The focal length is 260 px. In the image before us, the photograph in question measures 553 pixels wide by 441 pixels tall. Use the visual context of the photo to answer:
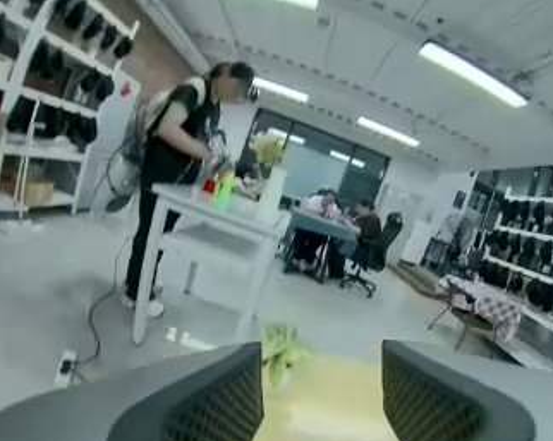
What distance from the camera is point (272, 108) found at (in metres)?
4.796

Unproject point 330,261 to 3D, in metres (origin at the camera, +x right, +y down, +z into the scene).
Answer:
(0.674, 0.527, 3.209)

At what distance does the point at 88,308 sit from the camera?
135.7cm

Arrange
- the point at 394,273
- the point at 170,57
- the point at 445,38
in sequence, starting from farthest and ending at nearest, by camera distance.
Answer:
the point at 394,273 > the point at 170,57 > the point at 445,38

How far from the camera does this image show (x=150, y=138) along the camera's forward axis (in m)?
1.298

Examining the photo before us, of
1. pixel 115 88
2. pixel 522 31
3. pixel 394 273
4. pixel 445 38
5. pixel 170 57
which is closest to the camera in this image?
pixel 522 31

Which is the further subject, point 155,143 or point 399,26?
point 399,26

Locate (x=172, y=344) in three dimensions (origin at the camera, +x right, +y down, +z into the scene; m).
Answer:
(-0.585, 0.669, 1.344)

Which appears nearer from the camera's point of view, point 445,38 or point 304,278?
point 445,38

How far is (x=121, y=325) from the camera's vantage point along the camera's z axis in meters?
1.336

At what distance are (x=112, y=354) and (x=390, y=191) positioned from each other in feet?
15.741

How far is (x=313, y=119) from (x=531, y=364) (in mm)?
4883

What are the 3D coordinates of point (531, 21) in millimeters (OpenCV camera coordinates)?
(1949, -1646, 1144)

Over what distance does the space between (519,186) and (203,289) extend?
652.3 centimetres

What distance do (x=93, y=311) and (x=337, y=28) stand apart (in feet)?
11.492

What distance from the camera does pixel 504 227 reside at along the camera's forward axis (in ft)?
8.162

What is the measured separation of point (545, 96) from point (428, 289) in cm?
349.6

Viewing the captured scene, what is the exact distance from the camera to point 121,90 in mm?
2572

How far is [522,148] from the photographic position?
295.4cm

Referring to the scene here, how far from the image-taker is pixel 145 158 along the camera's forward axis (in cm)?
133.5

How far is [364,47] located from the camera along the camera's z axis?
2745 millimetres

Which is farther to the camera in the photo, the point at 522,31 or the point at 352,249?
the point at 352,249

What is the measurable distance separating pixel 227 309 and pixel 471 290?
2.279m
